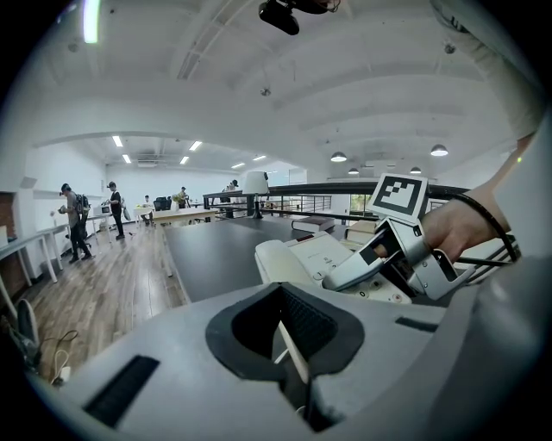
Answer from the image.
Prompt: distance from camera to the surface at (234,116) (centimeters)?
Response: The surface at (234,116) sits about 254 cm away.

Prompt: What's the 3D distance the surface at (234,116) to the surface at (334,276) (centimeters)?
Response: About 364 cm apart.

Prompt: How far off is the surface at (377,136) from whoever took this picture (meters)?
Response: 3.84 m.

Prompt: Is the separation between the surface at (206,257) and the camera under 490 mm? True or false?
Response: True.

